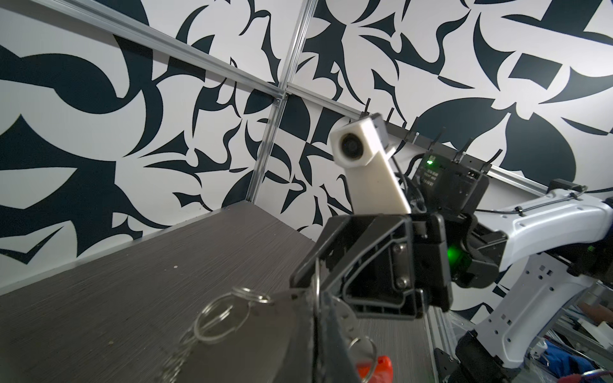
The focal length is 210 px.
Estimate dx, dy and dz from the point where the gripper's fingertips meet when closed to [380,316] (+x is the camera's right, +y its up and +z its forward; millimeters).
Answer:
(41, -26, 37)

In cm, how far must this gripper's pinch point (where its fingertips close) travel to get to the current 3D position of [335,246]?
7.0

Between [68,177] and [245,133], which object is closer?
[68,177]

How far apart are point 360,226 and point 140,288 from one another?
1.504ft

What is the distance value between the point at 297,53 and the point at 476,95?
0.588 metres

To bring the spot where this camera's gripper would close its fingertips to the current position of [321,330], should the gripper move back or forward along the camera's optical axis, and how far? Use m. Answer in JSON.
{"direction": "back", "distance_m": 0.024}

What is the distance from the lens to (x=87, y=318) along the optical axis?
33.3 centimetres

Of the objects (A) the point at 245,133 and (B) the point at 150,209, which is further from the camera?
(A) the point at 245,133

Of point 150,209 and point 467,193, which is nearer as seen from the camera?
point 467,193

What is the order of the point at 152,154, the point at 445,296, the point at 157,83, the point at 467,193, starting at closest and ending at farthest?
the point at 445,296 → the point at 467,193 → the point at 157,83 → the point at 152,154

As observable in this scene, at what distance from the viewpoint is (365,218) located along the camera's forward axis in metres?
0.173

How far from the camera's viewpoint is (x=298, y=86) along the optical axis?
2.545ft

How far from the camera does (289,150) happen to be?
848 mm

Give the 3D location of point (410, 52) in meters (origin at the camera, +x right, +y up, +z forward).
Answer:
(0.296, 0.377, 0.663)

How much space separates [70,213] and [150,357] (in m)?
0.285

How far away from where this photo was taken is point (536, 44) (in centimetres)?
56.1

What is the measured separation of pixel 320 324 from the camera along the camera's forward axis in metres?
0.072

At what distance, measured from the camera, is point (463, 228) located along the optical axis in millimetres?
236

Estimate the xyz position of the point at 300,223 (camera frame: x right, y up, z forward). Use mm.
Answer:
(-57, -154, 877)

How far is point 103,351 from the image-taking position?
0.308 metres

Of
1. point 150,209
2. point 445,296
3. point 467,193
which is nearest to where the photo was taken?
point 445,296

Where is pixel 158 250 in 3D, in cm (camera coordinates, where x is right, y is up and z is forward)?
(-36.1, -14.6, 49.4)

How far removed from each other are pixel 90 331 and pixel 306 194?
634 millimetres

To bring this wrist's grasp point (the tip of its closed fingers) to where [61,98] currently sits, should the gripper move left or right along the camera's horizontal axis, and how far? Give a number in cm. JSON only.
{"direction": "left", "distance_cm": 38.4}

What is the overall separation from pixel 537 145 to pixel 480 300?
47.4 cm

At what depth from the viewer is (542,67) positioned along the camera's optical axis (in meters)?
0.564

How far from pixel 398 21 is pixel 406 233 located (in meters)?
0.743
